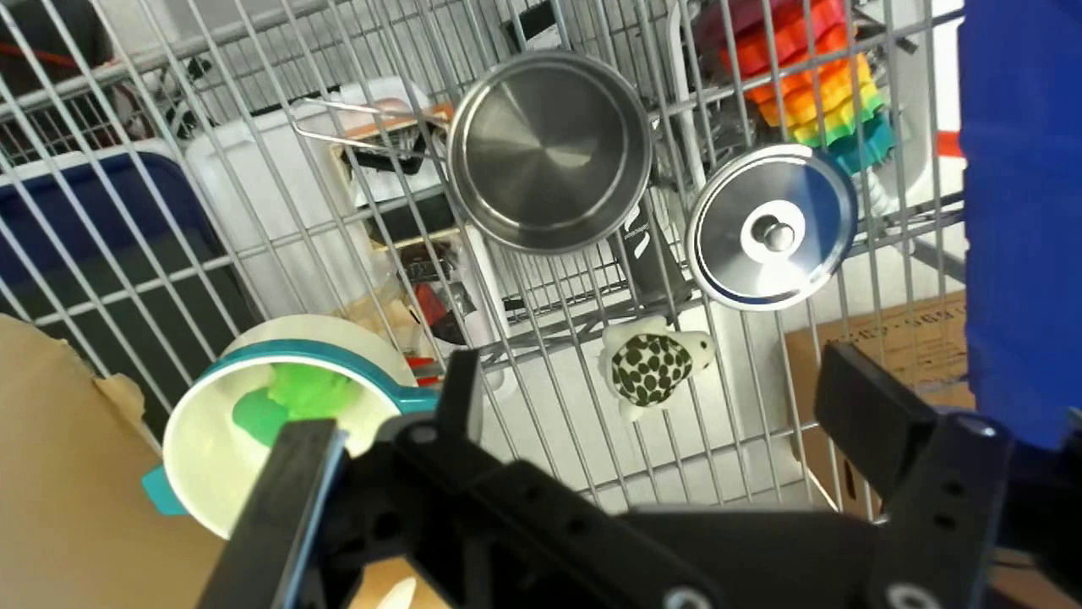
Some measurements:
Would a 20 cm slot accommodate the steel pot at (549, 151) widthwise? Yes.
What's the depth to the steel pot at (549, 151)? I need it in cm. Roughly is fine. The camera is separated from the steel pot at (549, 151) by 32 cm.
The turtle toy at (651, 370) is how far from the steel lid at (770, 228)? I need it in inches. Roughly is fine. The 3D distance between the steel lid at (770, 228) and the turtle toy at (651, 370) comes to 4 in.
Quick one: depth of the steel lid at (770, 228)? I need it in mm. From the lens, the steel lid at (770, 228) is about 351 mm away.
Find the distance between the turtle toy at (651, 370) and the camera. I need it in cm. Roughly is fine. From the viewpoint of this photo, the turtle toy at (651, 370) is 36 cm away.
